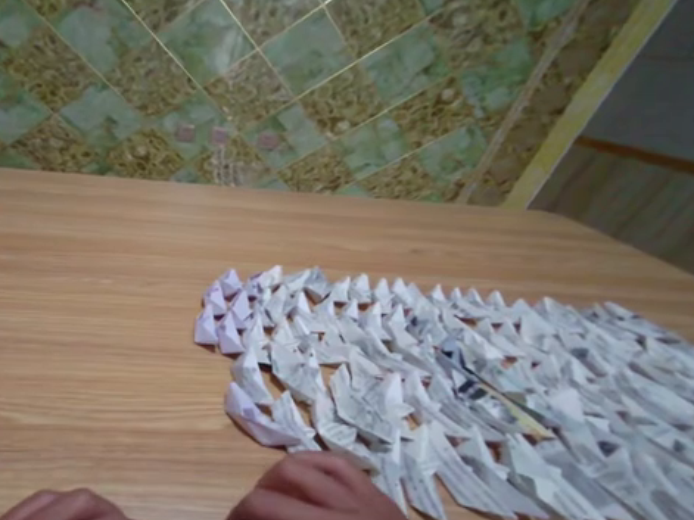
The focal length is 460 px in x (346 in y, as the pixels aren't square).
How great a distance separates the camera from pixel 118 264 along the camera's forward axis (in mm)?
562

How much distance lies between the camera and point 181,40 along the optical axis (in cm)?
197.5

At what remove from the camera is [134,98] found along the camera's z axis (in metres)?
1.951

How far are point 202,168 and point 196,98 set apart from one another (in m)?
0.410

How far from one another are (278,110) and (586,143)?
58.08 inches

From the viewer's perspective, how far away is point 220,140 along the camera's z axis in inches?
86.99

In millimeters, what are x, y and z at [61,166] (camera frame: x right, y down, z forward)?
(-1349, -619, 2021)

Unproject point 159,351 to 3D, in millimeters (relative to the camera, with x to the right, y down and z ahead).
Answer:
(-180, 117, 414)

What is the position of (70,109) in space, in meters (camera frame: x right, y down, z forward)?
(-1.236, -0.922, 1.953)

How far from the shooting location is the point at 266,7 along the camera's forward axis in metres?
1.935

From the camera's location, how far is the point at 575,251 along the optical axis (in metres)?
1.006

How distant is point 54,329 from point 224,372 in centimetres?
18.2

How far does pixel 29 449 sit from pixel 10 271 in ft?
1.039

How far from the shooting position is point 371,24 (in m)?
2.173

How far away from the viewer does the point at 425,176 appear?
103.98 inches

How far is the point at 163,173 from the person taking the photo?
7.401 feet

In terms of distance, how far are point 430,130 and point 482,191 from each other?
54.3 cm

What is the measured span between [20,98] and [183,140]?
76.1 centimetres
